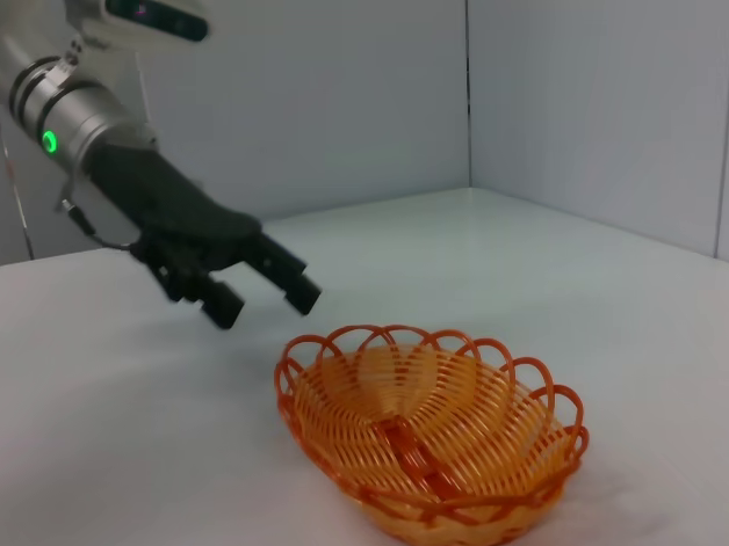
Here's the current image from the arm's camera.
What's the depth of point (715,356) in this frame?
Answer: Around 43.1 cm.
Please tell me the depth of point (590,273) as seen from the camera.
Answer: Around 59.1 cm.
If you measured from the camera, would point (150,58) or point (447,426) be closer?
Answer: Point (447,426).
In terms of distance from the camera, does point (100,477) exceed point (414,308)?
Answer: No.
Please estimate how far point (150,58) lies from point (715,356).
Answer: Around 63.7 cm.
